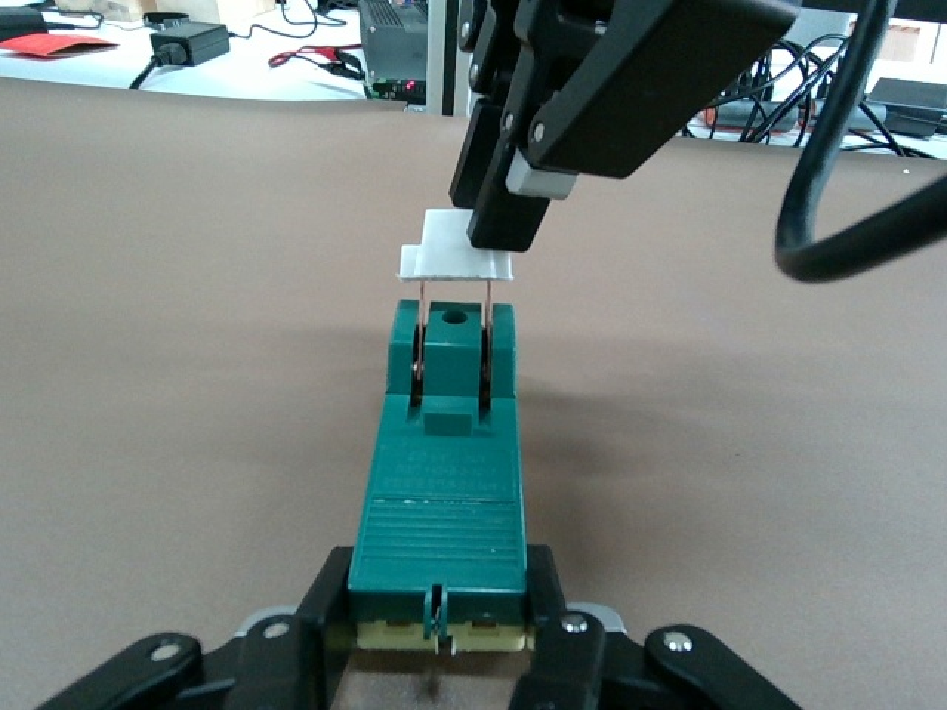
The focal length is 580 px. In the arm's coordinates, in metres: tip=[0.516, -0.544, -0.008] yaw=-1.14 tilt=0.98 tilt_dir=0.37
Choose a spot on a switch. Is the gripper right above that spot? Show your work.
Switch: at (444, 488)
Where the gripper would land: (442, 578)
Gap right in the image ~ -0.001 m
Gap up in the image ~ 0.009 m
Image right, in the arm's axes = (cos(yaw), sin(yaw)) = (cos(-1.14), sin(-1.14)) = (0.418, -0.909)
Image up, in the arm's axes = (-sin(yaw), cos(yaw)) = (0.909, 0.418)
Move = gap right * image right + gap up * image up = -0.001 * (0.418, -0.909) + 0.009 * (0.909, 0.418) = (0.008, 0.005) m
Goal = tip + move = (0.516, -0.544) + (0.008, 0.005) = (0.524, -0.539) m
Length of the move = sqrt(0.008**2 + 0.005**2) = 0.009 m
Lined up (within 0.02 m)? 0.009 < 0.02, so yes
